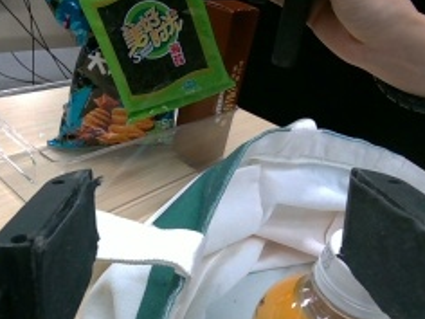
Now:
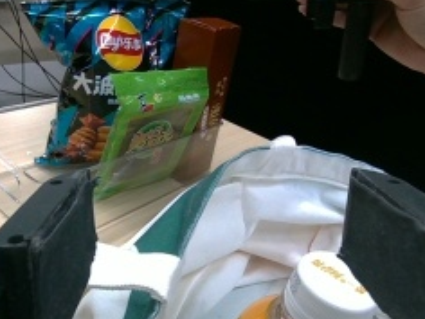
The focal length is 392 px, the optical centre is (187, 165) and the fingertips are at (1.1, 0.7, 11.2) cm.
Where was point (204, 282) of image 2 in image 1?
[220, 265]
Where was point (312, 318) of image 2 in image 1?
[345, 293]
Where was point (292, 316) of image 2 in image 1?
[323, 292]
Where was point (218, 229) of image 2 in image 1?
[235, 212]
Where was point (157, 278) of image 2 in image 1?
[181, 253]
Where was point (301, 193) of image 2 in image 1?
[319, 178]
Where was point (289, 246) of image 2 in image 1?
[305, 231]
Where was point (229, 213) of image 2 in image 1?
[246, 197]
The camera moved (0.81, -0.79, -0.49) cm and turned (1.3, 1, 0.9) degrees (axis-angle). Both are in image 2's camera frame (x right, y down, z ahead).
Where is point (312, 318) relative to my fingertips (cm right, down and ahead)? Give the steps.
Same point in image 1: (345, 293)
Lens distortion: small
Corrected for the turn = (345, 293) rotated by (-1.3, -1, -0.9) degrees = (340, 300)
Parallax in x = 340 - 312 = 28 px
Pixels from centre = 340 - 187 = 153 px
Depth = (focal length * move right - pixels from centre * move ahead) / parallax = (392 * 0.81 - 153 * (-0.49)) / 28 = (317.52 - (-74.97)) / 28 = 392.49 / 28 = 14.0 cm
Right of the camera = (x - centre x) * depth / focal length = (312 - 187) * 14.0 / 392 = 4.5 cm
Down from the camera = (y - centre y) * depth / focal length = (318 - 165) * 14.0 / 392 = 5.5 cm
Offset = (right, down, depth) - fingertips = (4.5, 5.5, 14.0) - (1.1, 0.7, 11.2) = (3.4, 4.8, 2.8) cm
Between the fingers? no
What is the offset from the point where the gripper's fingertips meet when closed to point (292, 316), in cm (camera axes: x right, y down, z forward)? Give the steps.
Same point in image 1: (323, 292)
Lens distortion: small
Corrected for the turn = (323, 292) rotated by (-1.3, -1, -0.9) degrees = (318, 299)
Parallax in x = 318 - 292 = 26 px
Pixels from centre = 318 - 187 = 131 px
Depth = (focal length * move right - pixels from centre * move ahead) / parallax = (392 * 0.81 - 131 * (-0.49)) / 26 = (317.52 - (-64.19)) / 26 = 381.71 / 26 = 14.7 cm
Right of the camera = (x - centre x) * depth / focal length = (292 - 187) * 14.7 / 392 = 3.9 cm
Down from the camera = (y - centre y) * depth / focal length = (316 - 165) * 14.7 / 392 = 5.7 cm
Offset = (right, down, depth) - fingertips = (3.9, 5.7, 14.7) - (1.1, 0.7, 11.2) = (2.8, 5.0, 3.5) cm
Between the fingers? no
